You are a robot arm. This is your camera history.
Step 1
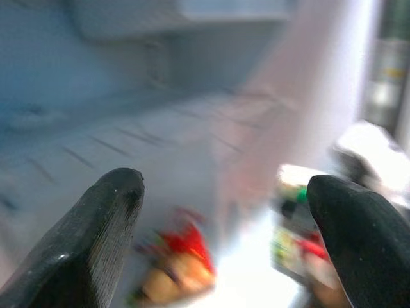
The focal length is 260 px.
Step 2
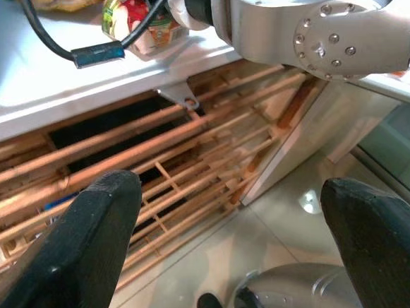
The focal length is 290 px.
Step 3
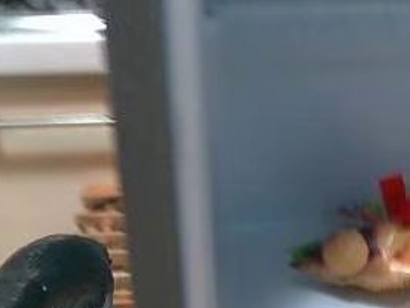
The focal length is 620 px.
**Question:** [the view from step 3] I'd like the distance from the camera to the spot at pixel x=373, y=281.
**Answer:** about 0.368 m

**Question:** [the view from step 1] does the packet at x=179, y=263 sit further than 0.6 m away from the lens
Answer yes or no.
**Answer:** no

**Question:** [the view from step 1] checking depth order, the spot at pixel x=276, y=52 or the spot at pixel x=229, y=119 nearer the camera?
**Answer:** the spot at pixel x=276, y=52

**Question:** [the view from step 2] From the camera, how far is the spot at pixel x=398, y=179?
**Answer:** about 1.115 m

